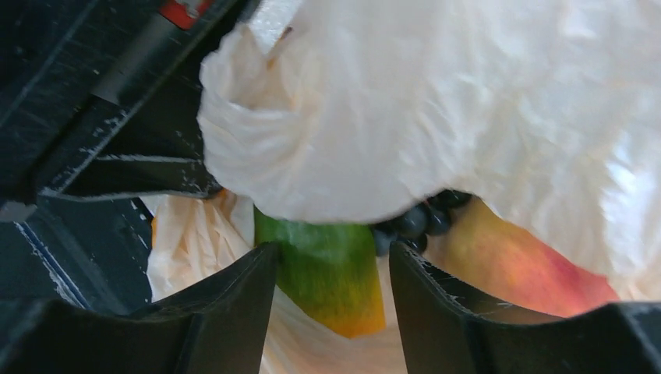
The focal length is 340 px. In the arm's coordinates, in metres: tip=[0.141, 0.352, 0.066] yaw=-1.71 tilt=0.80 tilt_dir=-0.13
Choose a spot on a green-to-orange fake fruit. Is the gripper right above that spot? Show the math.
Green-to-orange fake fruit: pixel (331, 273)
Where the gripper would land: (332, 251)
Offset right in the picture ≈ 0.000 m
Offset up in the picture ≈ -0.006 m
Picture right, in the arm's axes = (cos(yaw), sin(yaw)) = (cos(-1.71), sin(-1.71)) = (-0.139, -0.990)
Picture up, in the arm's axes = (-sin(yaw), cos(yaw)) = (0.990, -0.139)
Move = offset right × picture right + offset up × picture up = 0.000 × (-0.139, -0.990) + (-0.006) × (0.990, -0.139) = (-0.006, 0.001) m
New position = tip + move = (0.141, 0.352) + (-0.006, 0.001) = (0.135, 0.353) m
Length of the move = √((-0.006)² + 0.001²) = 0.006 m
Lined up (within 0.02 m)? 0.006 < 0.02, so yes
